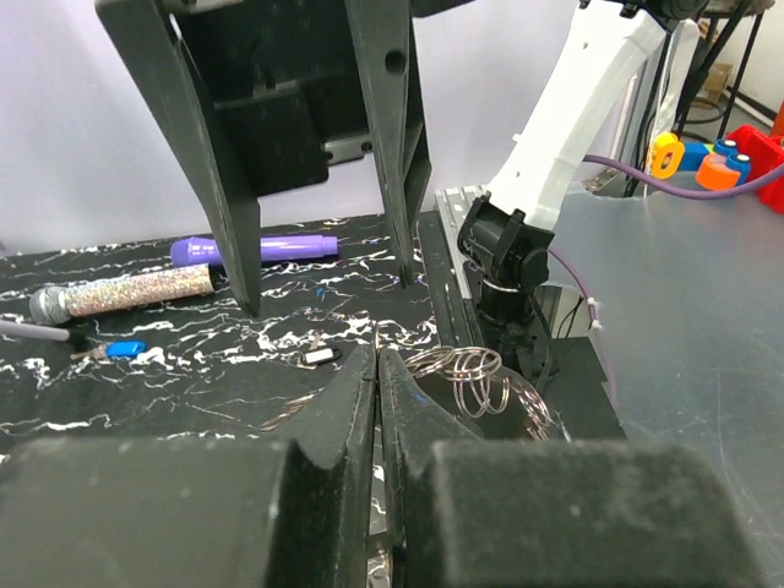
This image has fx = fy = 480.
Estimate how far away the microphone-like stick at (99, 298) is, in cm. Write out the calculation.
True span ≈ 22.6 cm
Opposite edges: (31, 308), (211, 282)
Span in pixels = √((211 - 31)² + (308 - 282)²) = 182 px
Distance = focal length · true span / span in pixels = 480 · 22.6 / 182 = 59.6 cm
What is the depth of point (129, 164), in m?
0.72
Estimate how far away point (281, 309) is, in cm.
62.1
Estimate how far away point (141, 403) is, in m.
0.53
